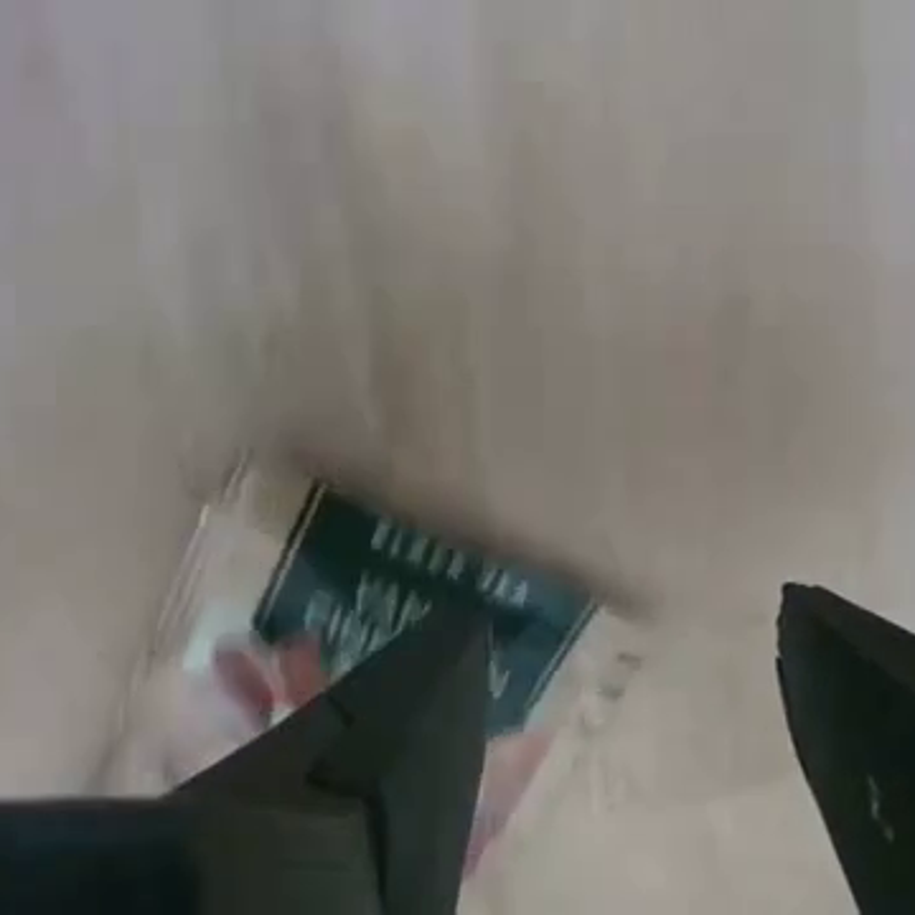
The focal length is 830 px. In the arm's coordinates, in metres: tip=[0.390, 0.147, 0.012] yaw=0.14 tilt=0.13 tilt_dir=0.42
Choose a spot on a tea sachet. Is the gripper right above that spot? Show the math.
Tea sachet: pixel (379, 598)
Where the gripper would land: (611, 576)
Error right in the picture ≈ -0.032 m
Error up in the picture ≈ 0.001 m
Picture right, in the arm's axes = (cos(yaw), sin(yaw)) = (cos(0.14), sin(0.14)) = (0.990, 0.140)
Picture up, in the arm's axes = (-sin(yaw), cos(yaw)) = (-0.140, 0.990)
Move = error right * picture right + error up * picture up = -0.032 * (0.990, 0.140) + 0.001 * (-0.140, 0.990) = (-0.032, -0.003) m
Goal = tip + move = (0.390, 0.147) + (-0.032, -0.003) = (0.358, 0.144) m
Distance to move = sqrt((-0.032)^2 + (-0.003)^2) = 0.032 m
Lined up (within 0.02 m)? 0.032 >= 0.02, so no
